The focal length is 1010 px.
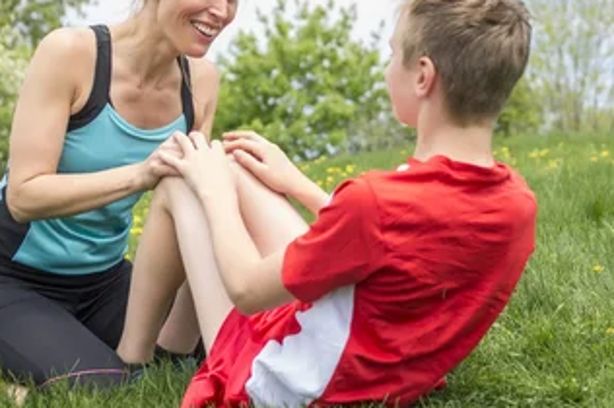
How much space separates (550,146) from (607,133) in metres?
2.01

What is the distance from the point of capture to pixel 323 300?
298 centimetres

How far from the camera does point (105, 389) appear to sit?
362 cm

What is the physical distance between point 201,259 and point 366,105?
30.6 meters

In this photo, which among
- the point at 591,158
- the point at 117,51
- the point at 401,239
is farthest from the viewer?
the point at 591,158

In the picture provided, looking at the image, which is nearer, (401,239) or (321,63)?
(401,239)

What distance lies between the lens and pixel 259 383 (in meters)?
3.13

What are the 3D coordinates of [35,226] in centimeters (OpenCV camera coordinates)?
(-110, 9, 419)

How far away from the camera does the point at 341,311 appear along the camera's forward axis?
2946 millimetres

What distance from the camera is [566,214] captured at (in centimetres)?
593

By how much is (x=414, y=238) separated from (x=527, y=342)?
1.06 metres

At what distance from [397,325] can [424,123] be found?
606 millimetres

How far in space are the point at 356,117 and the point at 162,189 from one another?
2952 centimetres

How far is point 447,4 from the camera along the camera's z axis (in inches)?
107

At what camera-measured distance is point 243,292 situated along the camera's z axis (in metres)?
2.99

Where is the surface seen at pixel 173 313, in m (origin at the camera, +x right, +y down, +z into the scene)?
(-0.52, 0.43, 4.03)

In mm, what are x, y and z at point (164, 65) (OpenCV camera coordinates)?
(-598, -583, 4263)

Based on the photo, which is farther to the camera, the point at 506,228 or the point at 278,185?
the point at 278,185

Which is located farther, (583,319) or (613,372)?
(583,319)

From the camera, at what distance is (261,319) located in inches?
130

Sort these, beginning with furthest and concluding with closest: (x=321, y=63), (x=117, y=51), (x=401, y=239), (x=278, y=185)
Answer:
(x=321, y=63), (x=117, y=51), (x=278, y=185), (x=401, y=239)

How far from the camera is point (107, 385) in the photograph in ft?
12.1

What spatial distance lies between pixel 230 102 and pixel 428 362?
30.0 m
